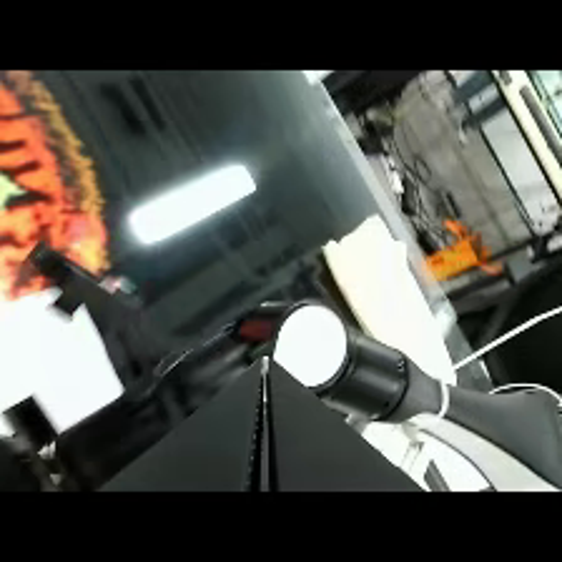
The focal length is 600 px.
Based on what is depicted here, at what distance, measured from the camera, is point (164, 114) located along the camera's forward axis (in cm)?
76.6

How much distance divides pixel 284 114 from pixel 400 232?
33.3cm

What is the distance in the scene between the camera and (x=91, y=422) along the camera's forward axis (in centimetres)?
53.7

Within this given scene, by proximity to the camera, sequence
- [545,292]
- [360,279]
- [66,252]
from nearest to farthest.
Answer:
1. [66,252]
2. [360,279]
3. [545,292]

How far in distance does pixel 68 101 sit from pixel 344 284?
18.08 inches

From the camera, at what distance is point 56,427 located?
515 mm

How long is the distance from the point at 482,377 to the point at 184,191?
0.772 meters

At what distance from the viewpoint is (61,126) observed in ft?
2.088

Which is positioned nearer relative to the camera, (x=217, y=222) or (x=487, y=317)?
(x=217, y=222)

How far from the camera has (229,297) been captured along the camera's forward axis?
29.05 inches

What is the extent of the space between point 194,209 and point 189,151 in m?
0.085

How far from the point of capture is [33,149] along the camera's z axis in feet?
1.972

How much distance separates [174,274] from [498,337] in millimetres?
1259

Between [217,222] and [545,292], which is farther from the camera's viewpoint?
[545,292]

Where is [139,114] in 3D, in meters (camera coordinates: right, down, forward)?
(-0.149, -0.215, 0.731)

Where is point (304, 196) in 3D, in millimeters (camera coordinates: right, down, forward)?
(67, -147, 946)

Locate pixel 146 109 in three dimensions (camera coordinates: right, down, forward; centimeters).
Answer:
(-14.3, -22.5, 74.6)

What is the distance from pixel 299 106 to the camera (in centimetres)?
102.9

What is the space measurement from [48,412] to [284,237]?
45.3cm

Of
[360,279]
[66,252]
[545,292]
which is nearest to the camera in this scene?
[66,252]

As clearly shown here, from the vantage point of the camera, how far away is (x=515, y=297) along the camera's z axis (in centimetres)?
170.1

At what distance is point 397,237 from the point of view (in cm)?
113.9
